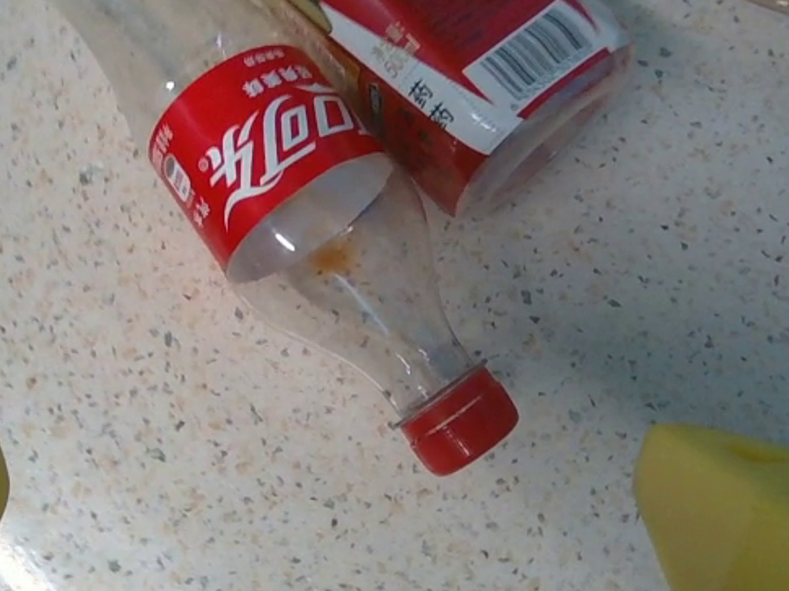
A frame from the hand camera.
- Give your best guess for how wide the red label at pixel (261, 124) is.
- approximately 55 mm
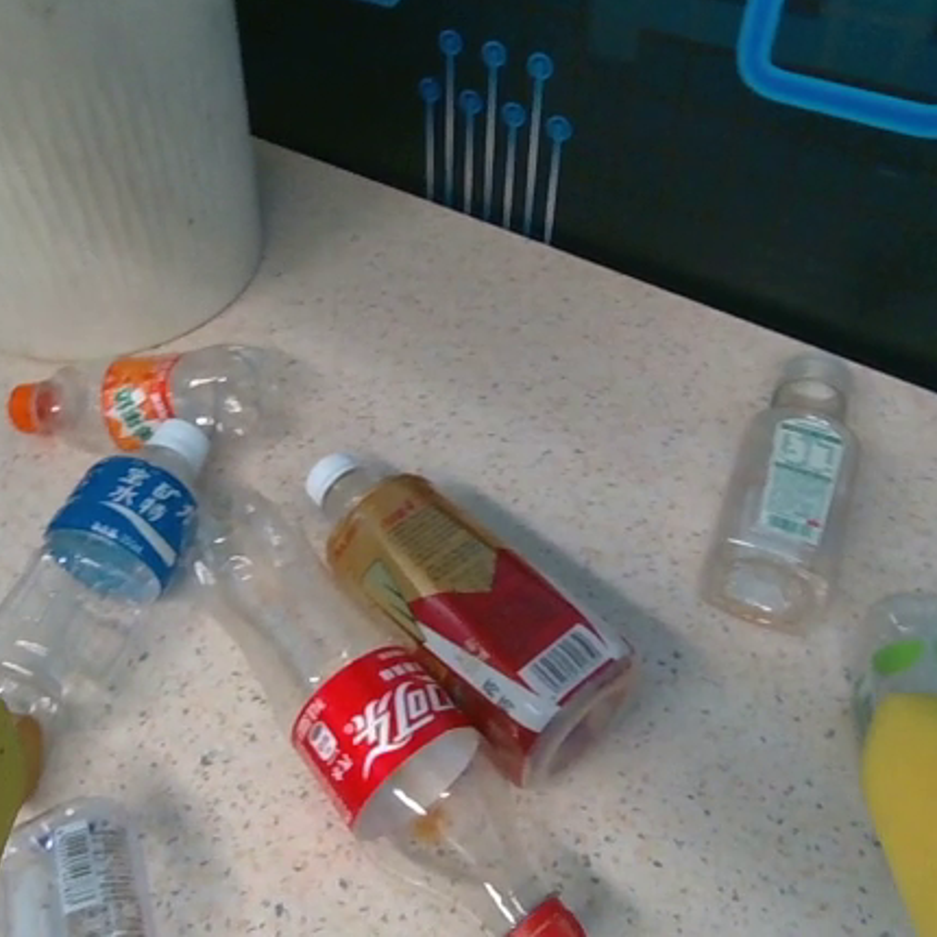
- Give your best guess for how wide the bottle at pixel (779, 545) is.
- approximately 53 mm
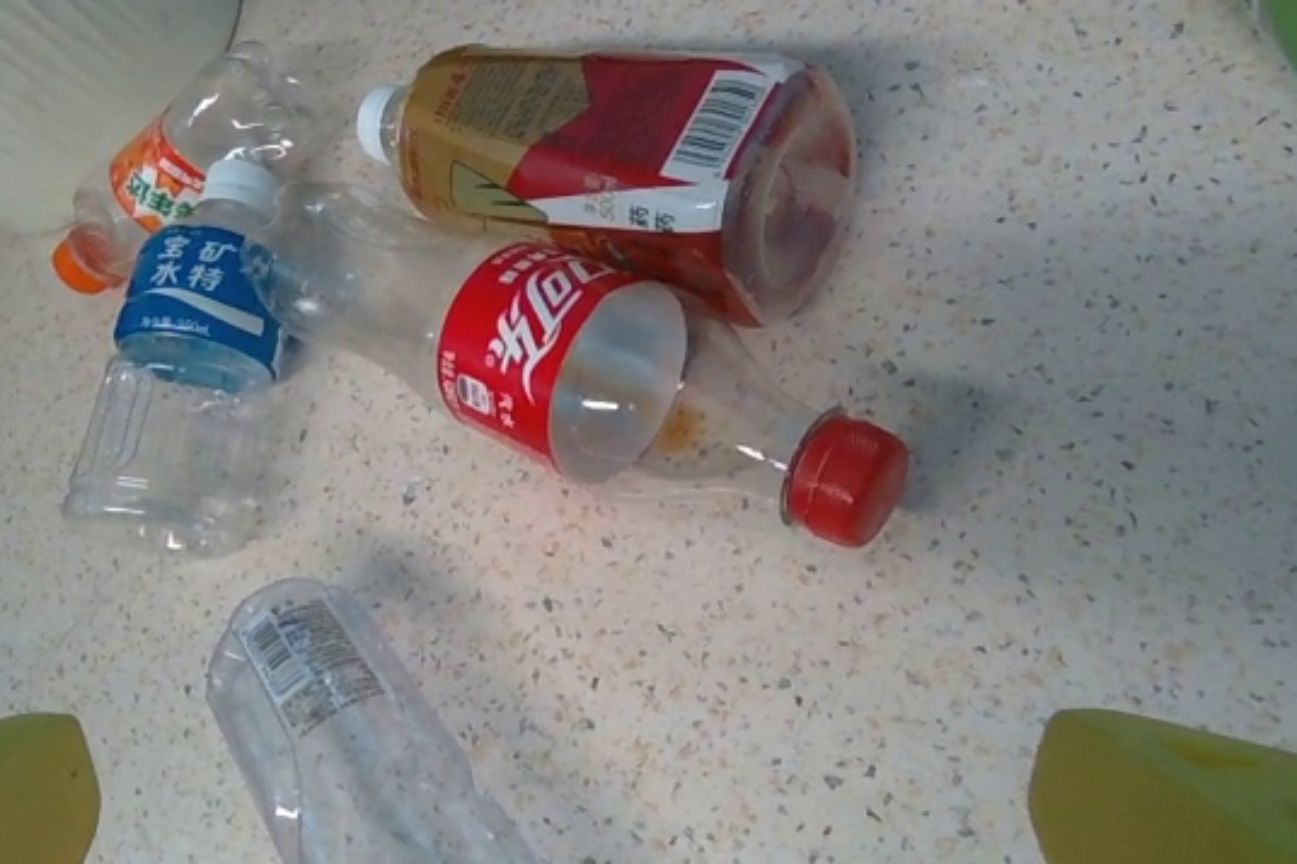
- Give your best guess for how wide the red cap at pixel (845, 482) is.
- approximately 27 mm
